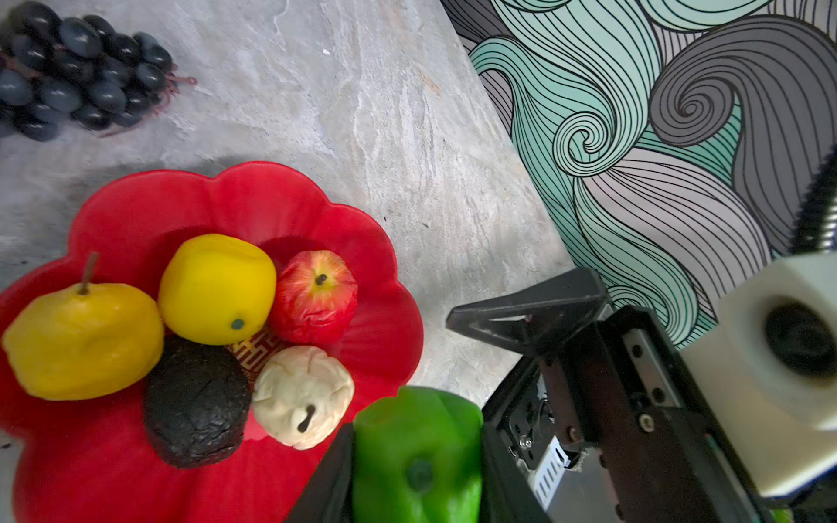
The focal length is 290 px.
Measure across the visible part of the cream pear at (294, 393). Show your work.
Real span ≈ 6.3 cm
Edges: (258, 374), (341, 419)
Apparent span = √((341 − 258)² + (419 − 374)²) = 94 px
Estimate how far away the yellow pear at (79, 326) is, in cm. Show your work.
Real span ≈ 5.5 cm
Edges: (66, 288), (104, 395)
Apparent span = √((104 − 66)² + (395 − 288)²) = 114 px
Distance = focal length × real span / apparent span = 290 × 5.5 / 114 = 14.0 cm
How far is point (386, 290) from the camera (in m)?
0.28
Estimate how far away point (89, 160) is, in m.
0.22
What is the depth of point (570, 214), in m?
0.61
